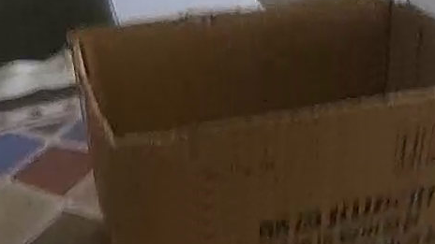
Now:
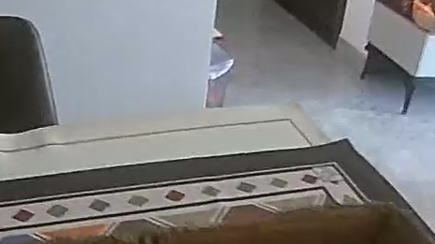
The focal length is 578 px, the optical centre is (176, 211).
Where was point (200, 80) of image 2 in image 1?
hidden
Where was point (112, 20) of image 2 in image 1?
out of view
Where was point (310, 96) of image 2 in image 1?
hidden
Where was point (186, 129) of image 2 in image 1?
hidden
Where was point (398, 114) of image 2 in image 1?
out of view
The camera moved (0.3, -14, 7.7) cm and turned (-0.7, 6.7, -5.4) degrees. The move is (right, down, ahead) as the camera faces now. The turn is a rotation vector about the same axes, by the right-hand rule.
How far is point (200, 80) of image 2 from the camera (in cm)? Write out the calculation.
Match in image 1: hidden, so can't triangulate
Depth ≈ 153.2 cm
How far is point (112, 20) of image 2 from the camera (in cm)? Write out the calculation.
Match in image 1: out of view, so can't triangulate
Depth ≈ 134.2 cm
